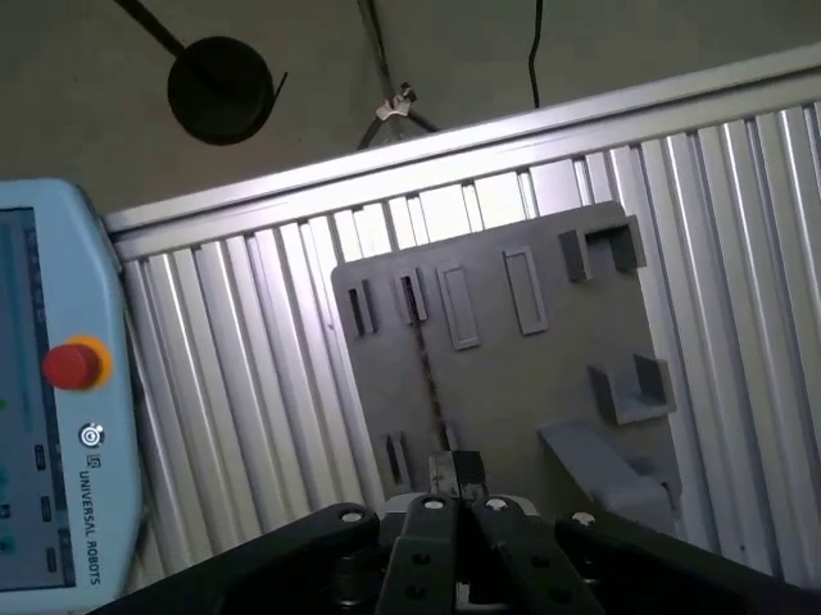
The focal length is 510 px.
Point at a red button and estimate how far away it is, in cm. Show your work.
Position in the image: (72, 368)
Endpoints: (71, 344), (71, 390)
Span in pixels = 390 - 344 = 46 px
Actual span ≈ 2.9 cm
Depth = focal length · actual span / span in pixels = 510 · 2.9 / 46 = 32.2 cm
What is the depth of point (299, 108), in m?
1.137
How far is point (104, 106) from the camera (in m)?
1.156
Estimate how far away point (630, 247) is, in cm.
31.7
